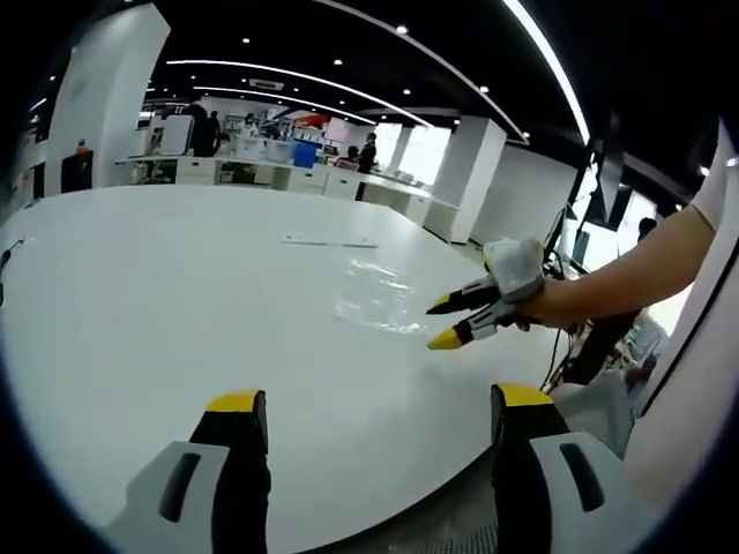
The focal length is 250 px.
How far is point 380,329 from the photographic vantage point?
1.290 ft

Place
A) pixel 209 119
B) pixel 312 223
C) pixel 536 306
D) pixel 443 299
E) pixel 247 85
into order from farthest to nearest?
pixel 247 85 → pixel 209 119 → pixel 312 223 → pixel 443 299 → pixel 536 306

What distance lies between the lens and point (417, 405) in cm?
27.4

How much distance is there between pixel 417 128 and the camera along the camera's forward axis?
538.0 centimetres

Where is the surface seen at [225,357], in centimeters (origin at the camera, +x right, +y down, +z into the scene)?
(-18.1, 9.6, 24.3)

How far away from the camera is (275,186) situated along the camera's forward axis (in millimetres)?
2734

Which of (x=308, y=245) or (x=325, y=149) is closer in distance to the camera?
(x=308, y=245)

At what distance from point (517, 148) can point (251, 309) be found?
5.649 meters

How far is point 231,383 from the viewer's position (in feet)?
0.711

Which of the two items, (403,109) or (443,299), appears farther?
(403,109)

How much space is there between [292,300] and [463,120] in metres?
4.912

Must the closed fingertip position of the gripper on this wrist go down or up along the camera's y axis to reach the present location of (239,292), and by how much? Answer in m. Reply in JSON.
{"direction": "up", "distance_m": 0.026}

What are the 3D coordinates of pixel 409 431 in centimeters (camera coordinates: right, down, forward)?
(3.8, 17.5, 23.8)

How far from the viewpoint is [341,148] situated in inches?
217.28

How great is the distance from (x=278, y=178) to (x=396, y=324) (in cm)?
281.5

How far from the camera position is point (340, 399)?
253 mm

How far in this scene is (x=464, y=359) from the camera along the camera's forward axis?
0.383 meters

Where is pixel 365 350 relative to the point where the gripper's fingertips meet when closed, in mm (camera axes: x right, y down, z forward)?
(-13, 54, 216)

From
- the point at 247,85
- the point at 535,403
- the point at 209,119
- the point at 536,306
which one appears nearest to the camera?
the point at 535,403

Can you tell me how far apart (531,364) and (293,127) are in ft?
22.033

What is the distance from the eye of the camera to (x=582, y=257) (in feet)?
4.057

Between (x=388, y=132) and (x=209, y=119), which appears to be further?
(x=388, y=132)

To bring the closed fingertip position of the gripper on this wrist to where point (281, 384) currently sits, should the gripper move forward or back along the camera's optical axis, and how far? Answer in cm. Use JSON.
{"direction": "forward", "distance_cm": 11.9}

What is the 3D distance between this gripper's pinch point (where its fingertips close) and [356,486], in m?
0.148

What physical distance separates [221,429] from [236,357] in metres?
0.223

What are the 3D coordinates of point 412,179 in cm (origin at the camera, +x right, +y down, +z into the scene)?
(79.1, -211.9, 496.7)

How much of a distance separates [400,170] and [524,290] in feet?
19.996
